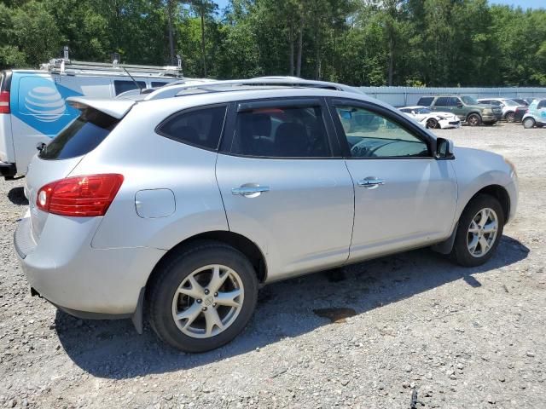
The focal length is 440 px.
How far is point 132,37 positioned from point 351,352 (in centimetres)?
4870

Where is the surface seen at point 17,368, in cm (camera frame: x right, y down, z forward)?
(-164, 106, 285)

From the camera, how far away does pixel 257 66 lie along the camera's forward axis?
52719 mm

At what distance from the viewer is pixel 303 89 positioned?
350cm

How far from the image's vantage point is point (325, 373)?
2.80 meters

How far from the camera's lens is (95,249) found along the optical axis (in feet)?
8.41

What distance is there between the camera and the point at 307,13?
4941 cm

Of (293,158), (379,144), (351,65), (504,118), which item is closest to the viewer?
(293,158)

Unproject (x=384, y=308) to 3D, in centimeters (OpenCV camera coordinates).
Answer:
(92, 85, 365)

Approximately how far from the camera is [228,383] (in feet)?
8.90

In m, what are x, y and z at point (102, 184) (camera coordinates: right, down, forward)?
(-0.99, -0.12, 2.57)

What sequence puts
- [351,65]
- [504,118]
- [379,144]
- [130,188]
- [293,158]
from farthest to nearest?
[351,65], [504,118], [379,144], [293,158], [130,188]

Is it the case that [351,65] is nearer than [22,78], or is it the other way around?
[22,78]

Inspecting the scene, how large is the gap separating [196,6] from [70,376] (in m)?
49.0

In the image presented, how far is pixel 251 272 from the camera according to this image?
10.1ft

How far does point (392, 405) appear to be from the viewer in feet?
8.30

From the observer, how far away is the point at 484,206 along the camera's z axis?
14.2ft

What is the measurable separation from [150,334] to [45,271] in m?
0.97

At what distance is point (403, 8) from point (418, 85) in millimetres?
11060

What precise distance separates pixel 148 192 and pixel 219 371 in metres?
1.22

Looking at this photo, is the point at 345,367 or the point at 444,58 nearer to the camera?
the point at 345,367

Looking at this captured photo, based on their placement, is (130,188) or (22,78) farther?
(22,78)

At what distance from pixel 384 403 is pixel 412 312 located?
46.0 inches
